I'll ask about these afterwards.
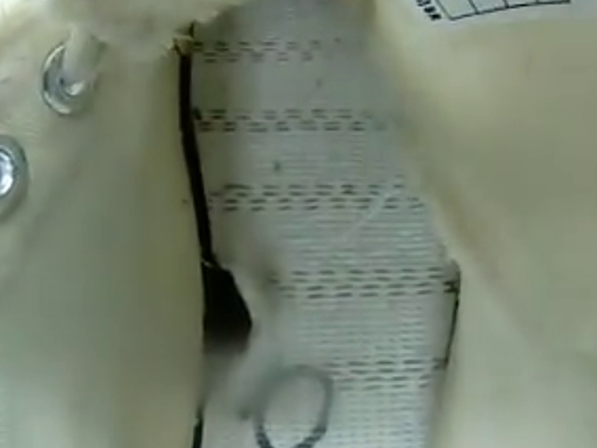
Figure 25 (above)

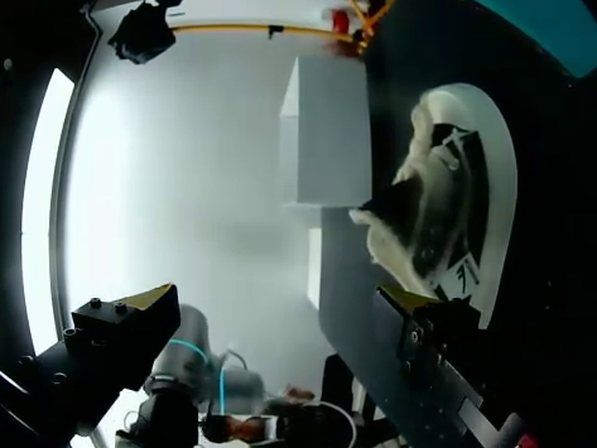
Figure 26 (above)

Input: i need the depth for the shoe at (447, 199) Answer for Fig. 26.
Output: Depth: 7.0 inches.
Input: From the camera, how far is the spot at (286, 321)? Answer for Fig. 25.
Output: I'd say 4.4 inches.
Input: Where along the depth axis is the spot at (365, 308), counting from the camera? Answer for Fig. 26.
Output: Around 19.5 inches.
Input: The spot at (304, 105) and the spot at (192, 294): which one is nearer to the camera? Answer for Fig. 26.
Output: That would be the spot at (304, 105).
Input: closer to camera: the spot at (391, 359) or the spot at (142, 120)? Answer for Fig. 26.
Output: It's the spot at (391, 359).
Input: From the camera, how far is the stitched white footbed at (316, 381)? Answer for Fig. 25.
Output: Somewhere near 4.3 inches.
